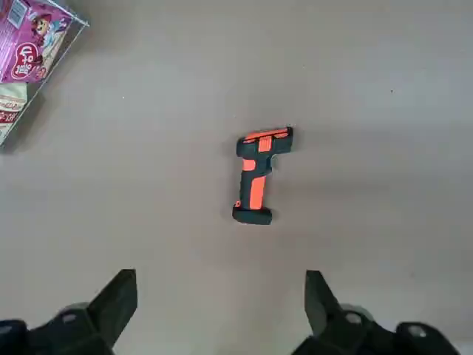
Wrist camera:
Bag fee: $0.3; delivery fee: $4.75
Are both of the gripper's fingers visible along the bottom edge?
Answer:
Yes, both are visible
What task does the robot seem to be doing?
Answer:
The robot seems to be getting ready to pick up an item from the flat surface.
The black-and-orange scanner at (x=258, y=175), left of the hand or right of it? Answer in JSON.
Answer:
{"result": "right"}
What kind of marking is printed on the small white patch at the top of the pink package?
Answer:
A barcode
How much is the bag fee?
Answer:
$0.3
